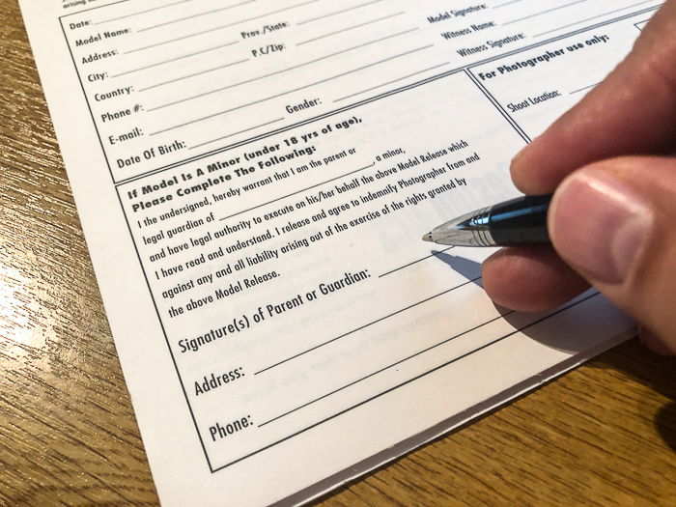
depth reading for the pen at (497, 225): 17.3 cm
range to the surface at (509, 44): 22.8 cm
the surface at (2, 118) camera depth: 21.5 cm
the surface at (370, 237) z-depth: 19.0 cm
